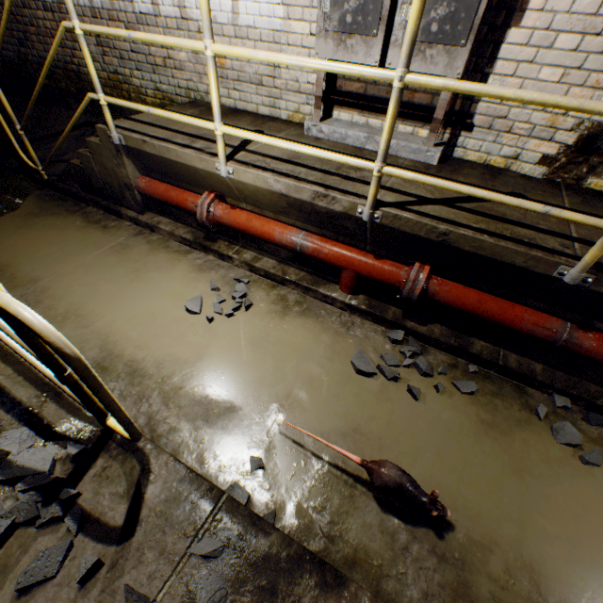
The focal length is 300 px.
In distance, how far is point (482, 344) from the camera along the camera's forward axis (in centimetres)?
238

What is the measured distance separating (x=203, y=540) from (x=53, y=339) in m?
1.14

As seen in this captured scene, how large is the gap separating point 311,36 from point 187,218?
6.89 feet

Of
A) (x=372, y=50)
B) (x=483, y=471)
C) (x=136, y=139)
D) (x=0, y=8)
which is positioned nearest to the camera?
(x=483, y=471)

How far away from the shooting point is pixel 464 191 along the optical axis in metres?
1.72

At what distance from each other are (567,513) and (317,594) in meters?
1.49

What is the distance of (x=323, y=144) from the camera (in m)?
2.90

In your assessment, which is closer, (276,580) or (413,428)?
(276,580)

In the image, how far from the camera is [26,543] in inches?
52.7

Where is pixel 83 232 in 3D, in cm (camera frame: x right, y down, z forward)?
(-241, -76, 333)

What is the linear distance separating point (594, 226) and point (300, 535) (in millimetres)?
2195

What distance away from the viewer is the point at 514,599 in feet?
4.73

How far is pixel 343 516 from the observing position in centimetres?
163

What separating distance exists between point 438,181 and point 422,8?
0.78 m

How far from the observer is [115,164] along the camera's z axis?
309 cm

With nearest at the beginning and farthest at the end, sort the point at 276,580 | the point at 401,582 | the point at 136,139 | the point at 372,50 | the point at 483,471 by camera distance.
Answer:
the point at 276,580 → the point at 401,582 → the point at 483,471 → the point at 372,50 → the point at 136,139

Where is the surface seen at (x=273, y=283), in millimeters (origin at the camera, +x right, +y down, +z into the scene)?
(-270, -179, 2932)

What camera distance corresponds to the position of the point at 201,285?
9.32 ft

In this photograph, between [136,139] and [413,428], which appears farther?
[136,139]

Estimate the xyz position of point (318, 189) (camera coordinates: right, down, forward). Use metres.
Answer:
(0.13, -0.81, 2.20)

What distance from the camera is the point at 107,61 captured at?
407 centimetres

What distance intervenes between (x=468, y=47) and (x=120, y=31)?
2.48 meters
